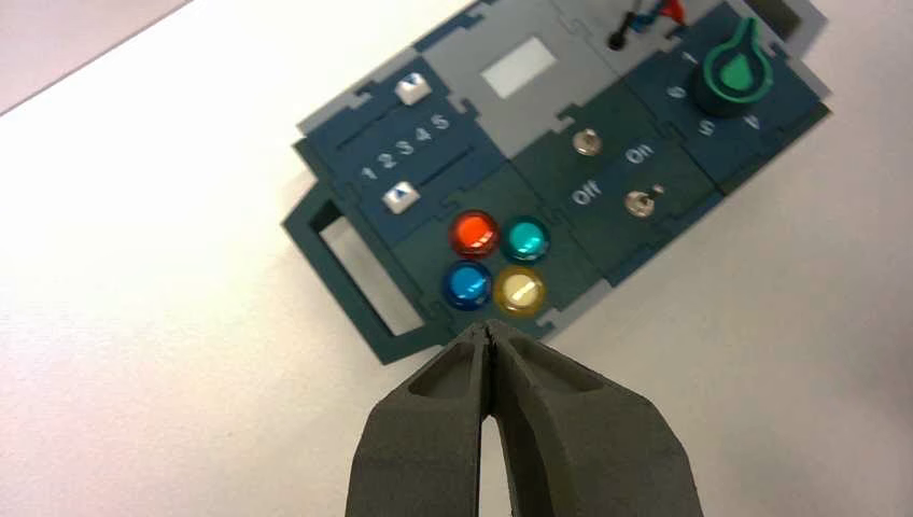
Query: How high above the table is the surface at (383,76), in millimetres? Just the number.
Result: 88
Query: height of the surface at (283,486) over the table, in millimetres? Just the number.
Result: 0
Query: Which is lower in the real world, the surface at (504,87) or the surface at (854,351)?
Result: surface at (854,351)
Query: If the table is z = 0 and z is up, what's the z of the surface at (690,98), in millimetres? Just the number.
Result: 87
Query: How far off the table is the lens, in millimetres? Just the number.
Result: 387
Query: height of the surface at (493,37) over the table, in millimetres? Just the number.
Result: 87
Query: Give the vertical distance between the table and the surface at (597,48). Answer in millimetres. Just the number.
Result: 87
